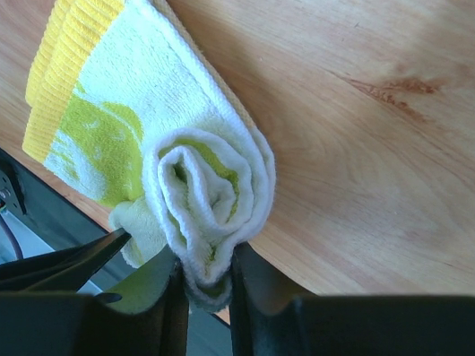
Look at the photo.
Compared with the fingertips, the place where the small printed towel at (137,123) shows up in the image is higher.
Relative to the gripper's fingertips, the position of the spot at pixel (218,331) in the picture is lower.
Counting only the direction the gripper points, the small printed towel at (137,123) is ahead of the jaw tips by 0.029m.
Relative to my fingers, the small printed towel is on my left.
